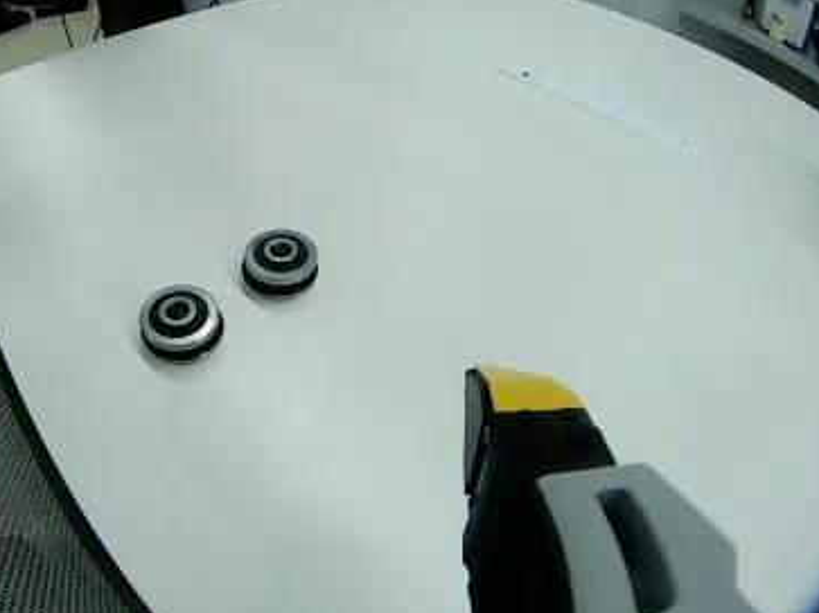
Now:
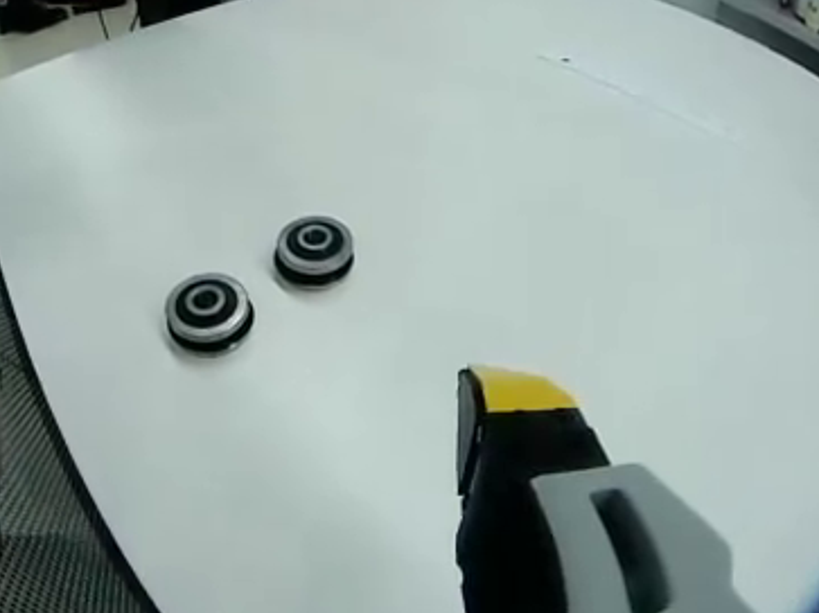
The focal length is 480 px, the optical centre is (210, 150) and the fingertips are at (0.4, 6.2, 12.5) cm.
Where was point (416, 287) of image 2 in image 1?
[380, 297]
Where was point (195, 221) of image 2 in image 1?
[160, 232]
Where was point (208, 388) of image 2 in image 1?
[181, 396]
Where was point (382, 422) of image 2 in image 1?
[350, 426]
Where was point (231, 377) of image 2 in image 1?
[203, 385]
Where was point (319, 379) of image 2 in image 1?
[288, 386]
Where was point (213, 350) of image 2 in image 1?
[185, 359]
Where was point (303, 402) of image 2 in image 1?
[273, 407]
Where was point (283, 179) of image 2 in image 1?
[248, 191]
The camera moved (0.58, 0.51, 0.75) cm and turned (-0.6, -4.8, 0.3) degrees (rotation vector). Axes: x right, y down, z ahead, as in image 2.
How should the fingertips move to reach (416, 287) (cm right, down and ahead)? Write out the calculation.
In image 1: (380, 297)
Lens distortion: too large to triangulate
Depth ≈ 23.2 cm
Right of the camera ≈ 11.0 cm
Down from the camera ≈ 7.3 cm
From the fingertips = (right, down, depth) - fingertips = (11.0, 7.3, 23.2) - (0.4, 6.2, 12.5) = (10.6, 1.1, 10.7) cm
Is that point where the fingertips would close? no
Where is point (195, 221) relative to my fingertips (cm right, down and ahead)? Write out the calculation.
In image 1: (160, 232)
Lens distortion: small
Without the rotation = (160, 232) rotated by (0.6, 4.8, -0.3) degrees = (201, 227)
Disparity in x = 201 - 195 = 6 px, too small to triangulate
Depth ≈ 30.6 cm
Right of the camera = (x - centre x) * depth / focal length = (195 - 210) * 30.6 / 480 = -1.0 cm
Down from the camera = (y - centre y) * depth / focal length = (221 - 150) * 30.6 / 480 = 4.5 cm
From the fingertips = (right, down, depth) - fingertips = (-1.0, 4.5, 30.6) - (0.4, 6.2, 12.5) = (-1.4, -1.7, 18.1) cm
Is that point where the fingertips would close? no
